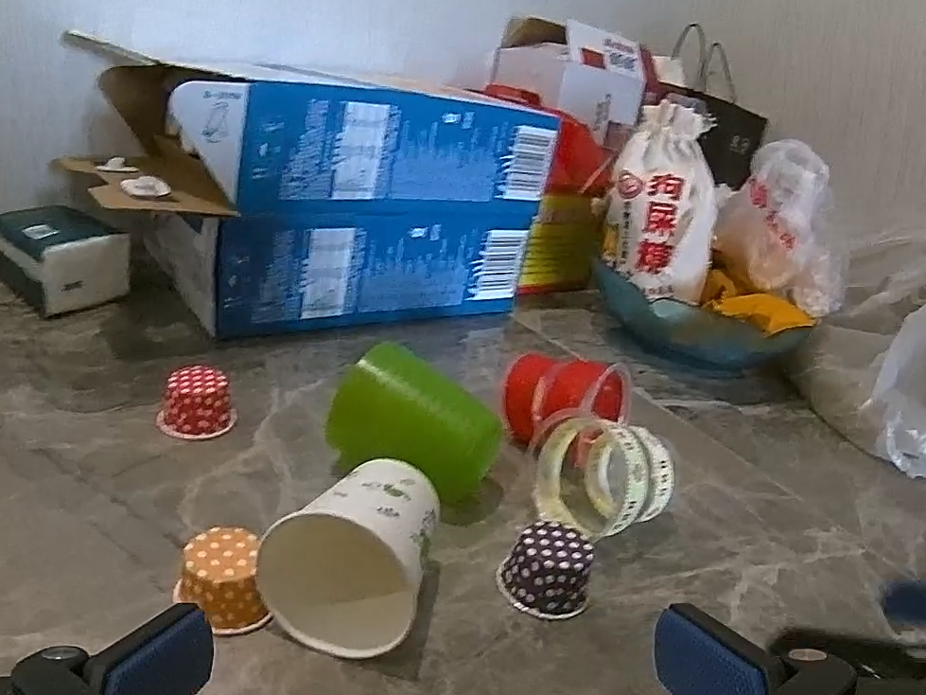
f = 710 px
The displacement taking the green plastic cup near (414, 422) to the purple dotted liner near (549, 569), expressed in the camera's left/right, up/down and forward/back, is 67 mm right, 73 mm down and 49 mm back.
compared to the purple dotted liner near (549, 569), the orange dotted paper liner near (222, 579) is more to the left in this shot.
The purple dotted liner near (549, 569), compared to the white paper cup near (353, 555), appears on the right side in the image.
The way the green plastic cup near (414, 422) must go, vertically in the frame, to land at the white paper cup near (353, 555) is down.
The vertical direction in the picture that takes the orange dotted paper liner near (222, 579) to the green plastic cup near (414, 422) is up.
